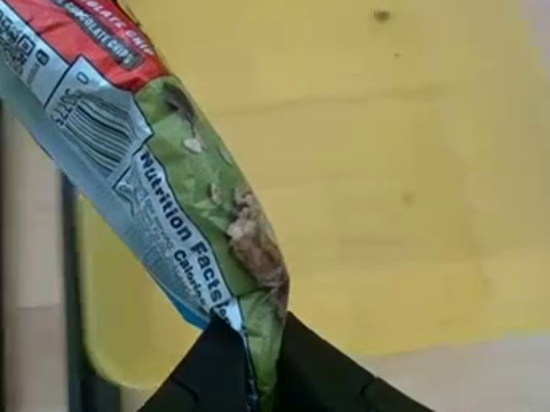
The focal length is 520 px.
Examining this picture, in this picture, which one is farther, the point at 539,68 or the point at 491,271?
the point at 539,68

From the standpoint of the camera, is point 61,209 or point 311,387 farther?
point 61,209

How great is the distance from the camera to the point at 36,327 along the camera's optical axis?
0.771 ft

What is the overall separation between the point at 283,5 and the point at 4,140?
17.4cm

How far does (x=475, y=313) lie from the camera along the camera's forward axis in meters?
0.257

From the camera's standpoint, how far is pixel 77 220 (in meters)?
0.253

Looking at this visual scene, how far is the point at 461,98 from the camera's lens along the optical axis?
0.968 feet

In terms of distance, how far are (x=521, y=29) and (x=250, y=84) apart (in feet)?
0.503

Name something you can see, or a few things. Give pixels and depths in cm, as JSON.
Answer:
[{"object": "green-red wrapped granola bar", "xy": [111, 121], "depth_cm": 9.3}]

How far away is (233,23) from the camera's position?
301 mm

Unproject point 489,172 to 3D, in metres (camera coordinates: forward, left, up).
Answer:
(0.282, -0.107, 0.016)

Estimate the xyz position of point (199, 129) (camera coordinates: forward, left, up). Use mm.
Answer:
(97, 14, 14)

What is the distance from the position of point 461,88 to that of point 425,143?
3.9cm

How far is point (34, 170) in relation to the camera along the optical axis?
0.862ft

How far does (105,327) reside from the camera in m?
0.235

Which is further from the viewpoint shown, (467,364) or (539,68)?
(539,68)

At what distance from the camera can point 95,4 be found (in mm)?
101

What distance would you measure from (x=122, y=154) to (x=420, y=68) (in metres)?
0.241
